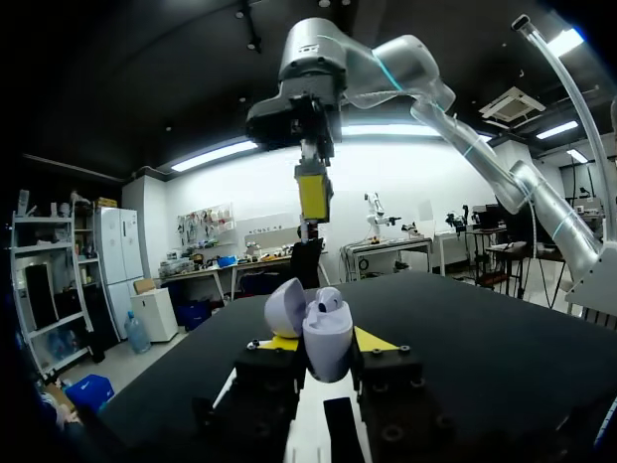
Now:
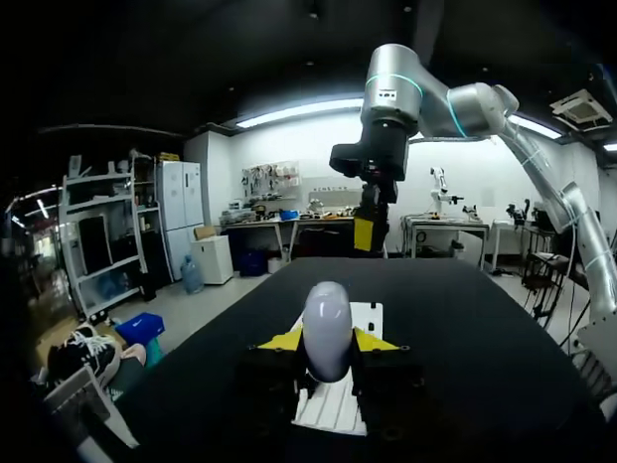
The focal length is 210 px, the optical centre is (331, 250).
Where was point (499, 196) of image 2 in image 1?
[436, 208]
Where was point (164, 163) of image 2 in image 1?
[102, 209]
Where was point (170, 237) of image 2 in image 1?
[111, 292]
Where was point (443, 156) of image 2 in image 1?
[375, 181]
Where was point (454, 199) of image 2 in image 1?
[392, 220]
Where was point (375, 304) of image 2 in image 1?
hidden
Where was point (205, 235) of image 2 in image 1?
[145, 289]
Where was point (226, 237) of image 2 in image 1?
[166, 290]
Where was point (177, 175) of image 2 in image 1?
[115, 223]
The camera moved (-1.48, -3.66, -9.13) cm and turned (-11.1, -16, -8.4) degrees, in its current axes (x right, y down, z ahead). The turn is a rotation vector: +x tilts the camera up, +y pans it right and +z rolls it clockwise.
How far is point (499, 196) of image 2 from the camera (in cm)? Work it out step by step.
Same point in image 1: (436, 208)
Lens distortion: too large to triangulate
Estimated depth: about 248.6 cm
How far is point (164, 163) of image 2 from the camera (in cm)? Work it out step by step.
Same point in image 1: (102, 209)
Lens distortion: too large to triangulate
Estimated depth: about 218.8 cm
